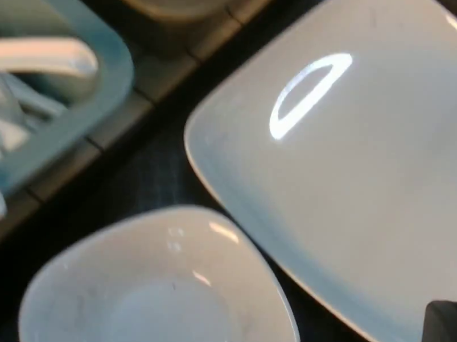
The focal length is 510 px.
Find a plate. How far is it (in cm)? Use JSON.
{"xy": [157, 324], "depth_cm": 27.6}
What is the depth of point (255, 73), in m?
0.335
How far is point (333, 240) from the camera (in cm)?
31.3
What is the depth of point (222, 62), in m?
0.345
